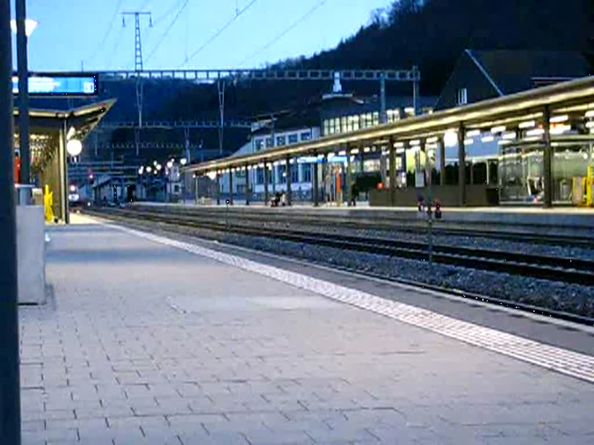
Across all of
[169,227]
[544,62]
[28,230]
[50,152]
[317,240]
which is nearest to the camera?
[28,230]

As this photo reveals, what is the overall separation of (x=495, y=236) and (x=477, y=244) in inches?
107

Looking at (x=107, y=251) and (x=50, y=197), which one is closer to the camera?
(x=107, y=251)

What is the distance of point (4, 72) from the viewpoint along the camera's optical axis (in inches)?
141

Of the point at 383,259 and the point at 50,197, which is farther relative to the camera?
the point at 50,197

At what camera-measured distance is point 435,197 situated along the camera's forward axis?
165 feet

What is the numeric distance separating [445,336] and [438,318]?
1679 mm

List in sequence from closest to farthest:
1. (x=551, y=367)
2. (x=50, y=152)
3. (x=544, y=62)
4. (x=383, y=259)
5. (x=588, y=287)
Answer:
1. (x=551, y=367)
2. (x=588, y=287)
3. (x=383, y=259)
4. (x=50, y=152)
5. (x=544, y=62)

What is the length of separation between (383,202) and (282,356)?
156 ft

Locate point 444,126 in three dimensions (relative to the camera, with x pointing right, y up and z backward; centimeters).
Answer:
(657, 431, -4669)

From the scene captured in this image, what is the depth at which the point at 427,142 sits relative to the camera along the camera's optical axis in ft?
180

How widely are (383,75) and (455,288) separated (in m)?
31.4

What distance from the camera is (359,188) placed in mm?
76812

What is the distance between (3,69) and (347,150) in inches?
2293

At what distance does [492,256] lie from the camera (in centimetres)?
2292

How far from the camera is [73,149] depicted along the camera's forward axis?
151 ft

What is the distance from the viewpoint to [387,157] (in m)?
64.9

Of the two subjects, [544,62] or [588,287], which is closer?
[588,287]

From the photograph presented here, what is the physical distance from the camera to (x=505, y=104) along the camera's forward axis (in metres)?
38.5

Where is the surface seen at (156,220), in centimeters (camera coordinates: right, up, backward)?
(-825, 12, -6134)

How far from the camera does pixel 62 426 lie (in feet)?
21.2

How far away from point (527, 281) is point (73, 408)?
12246mm

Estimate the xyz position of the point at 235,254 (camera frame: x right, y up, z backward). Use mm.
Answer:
(-1575, -813, -26906)
